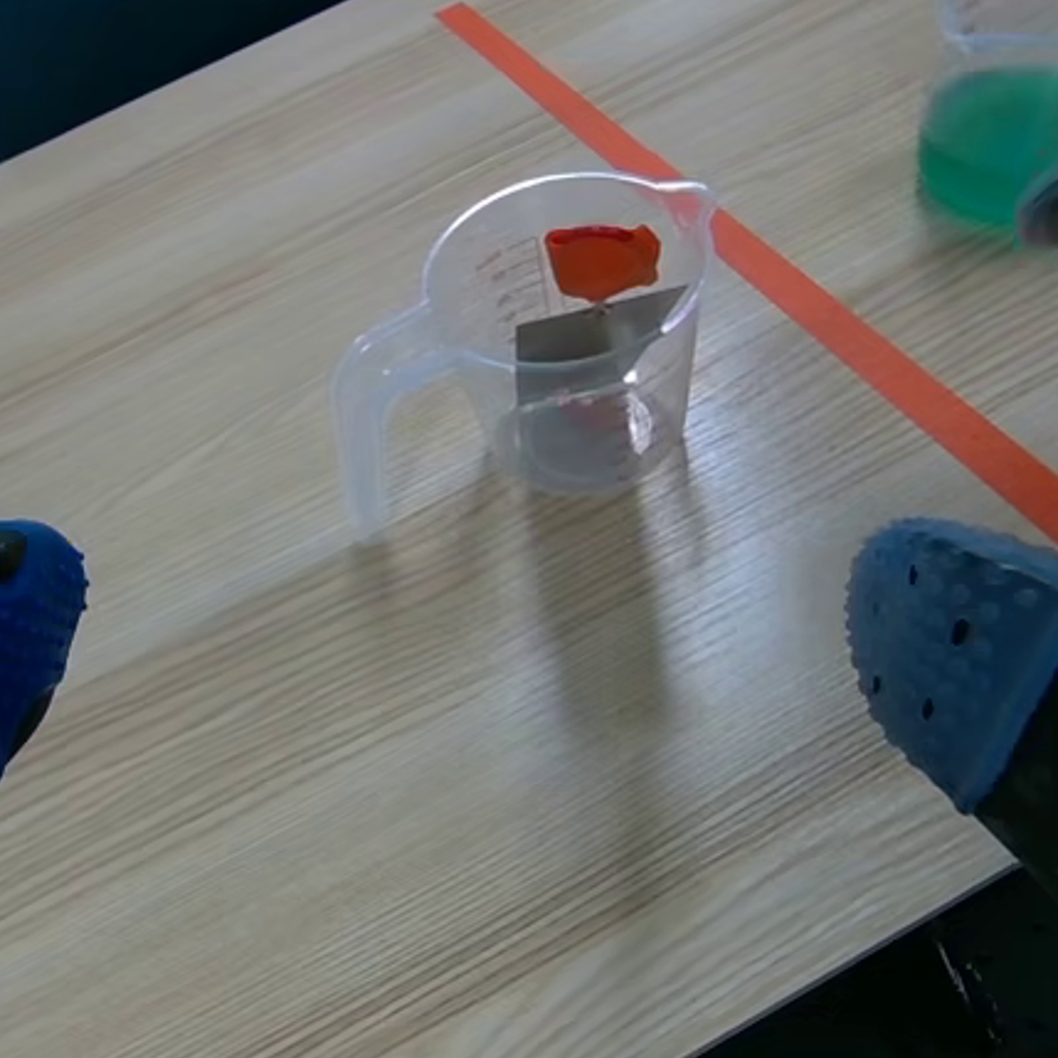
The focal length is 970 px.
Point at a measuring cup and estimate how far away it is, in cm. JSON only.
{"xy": [575, 425], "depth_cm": 31.6}
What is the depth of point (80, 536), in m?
0.41
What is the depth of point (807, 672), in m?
0.30
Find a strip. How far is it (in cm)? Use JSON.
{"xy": [1037, 492], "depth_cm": 31.9}
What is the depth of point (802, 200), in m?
0.42
